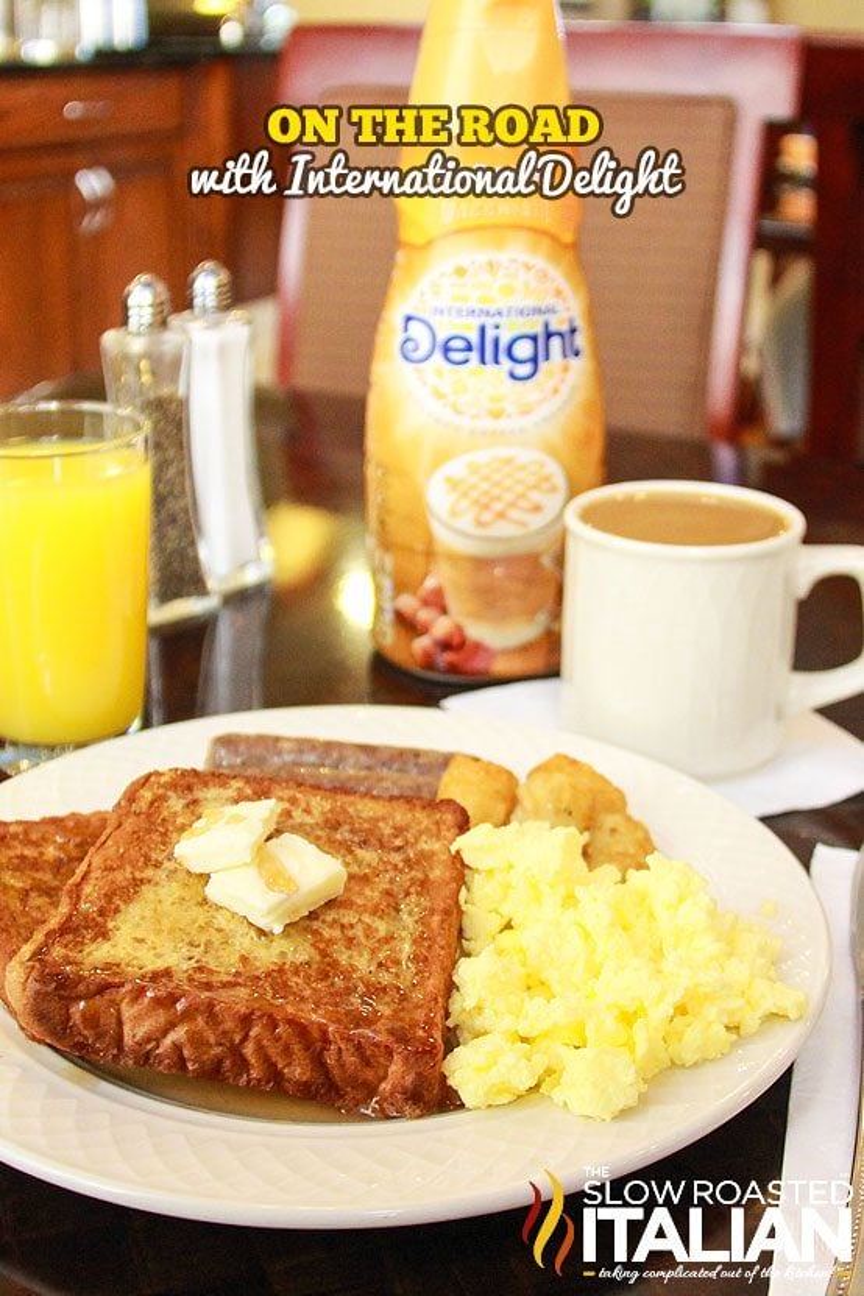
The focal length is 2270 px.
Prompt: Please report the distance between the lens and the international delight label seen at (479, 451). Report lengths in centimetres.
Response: Close to 88.5 cm.

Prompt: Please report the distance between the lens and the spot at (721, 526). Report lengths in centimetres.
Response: Close to 87.7 cm.

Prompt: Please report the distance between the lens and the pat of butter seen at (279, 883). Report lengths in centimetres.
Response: Close to 68.8 cm.

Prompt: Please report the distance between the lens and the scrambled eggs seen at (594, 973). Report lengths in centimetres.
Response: Close to 67.3 cm.

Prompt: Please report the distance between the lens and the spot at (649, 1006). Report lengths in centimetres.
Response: Close to 65.9 cm.

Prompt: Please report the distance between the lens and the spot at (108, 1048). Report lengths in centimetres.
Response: Close to 66.1 cm.

